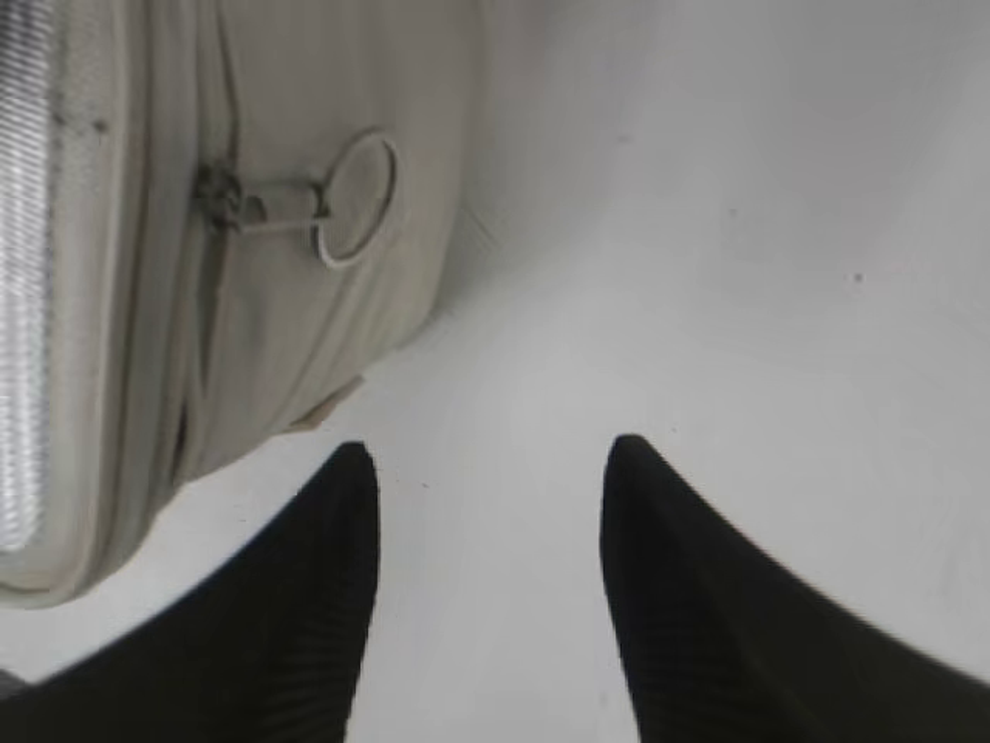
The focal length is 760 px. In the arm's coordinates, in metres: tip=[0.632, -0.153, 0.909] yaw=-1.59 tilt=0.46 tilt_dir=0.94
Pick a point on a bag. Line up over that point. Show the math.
Bag: at (232, 171)
Spot straight below the gripper: (637, 357)
Error right in the picture ≈ -0.054 m
Error up in the picture ≈ 0.053 m
Picture right, in the arm's axes = (cos(yaw), sin(yaw)) = (cos(-1.59), sin(-1.59)) = (-0.019, -1.000)
Picture up, in the arm's axes = (-sin(yaw), cos(yaw)) = (1.000, -0.019)
Move = error right × picture right + error up × picture up = -0.054 × (-0.019, -1.000) + 0.053 × (1.000, -0.019) = (0.054, 0.053) m
New position = tip + move = (0.632, -0.153) + (0.054, 0.053) = (0.686, -0.100) m
Length of the move = √(0.054² + 0.053²) = 0.076 m
Lined up already (within 0.02 m)? 0.076 ≥ 0.02, so no
